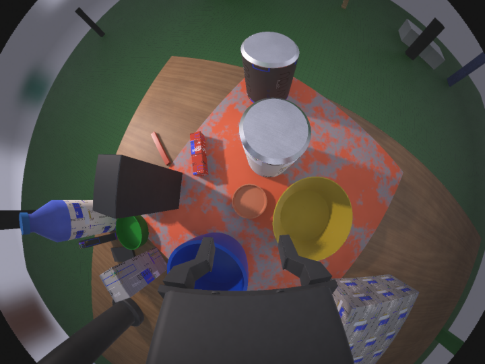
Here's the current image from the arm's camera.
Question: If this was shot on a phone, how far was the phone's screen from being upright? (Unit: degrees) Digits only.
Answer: 83

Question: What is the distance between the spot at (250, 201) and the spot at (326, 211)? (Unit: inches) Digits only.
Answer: 4.7

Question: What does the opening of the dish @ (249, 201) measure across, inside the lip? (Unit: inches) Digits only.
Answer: 1.9

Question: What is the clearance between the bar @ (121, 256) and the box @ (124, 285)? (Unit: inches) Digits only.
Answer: 0.8

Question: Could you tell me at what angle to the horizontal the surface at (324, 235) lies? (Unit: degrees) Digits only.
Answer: 71

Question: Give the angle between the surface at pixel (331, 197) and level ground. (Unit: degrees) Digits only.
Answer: 73

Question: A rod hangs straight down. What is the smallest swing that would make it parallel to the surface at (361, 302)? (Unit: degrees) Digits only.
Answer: 1

